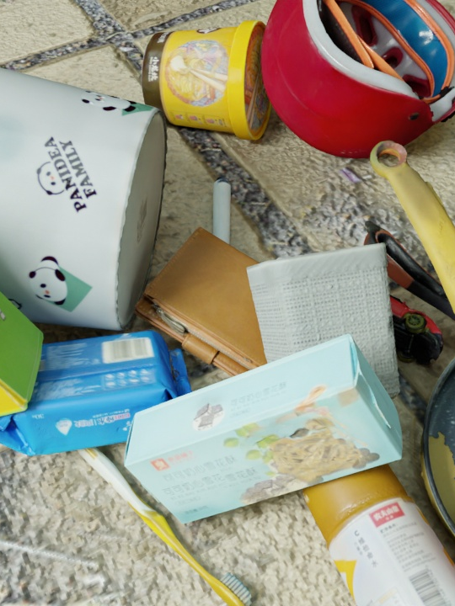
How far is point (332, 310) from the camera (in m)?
0.539
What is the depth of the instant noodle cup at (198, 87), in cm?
80.9
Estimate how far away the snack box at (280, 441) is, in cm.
51.9
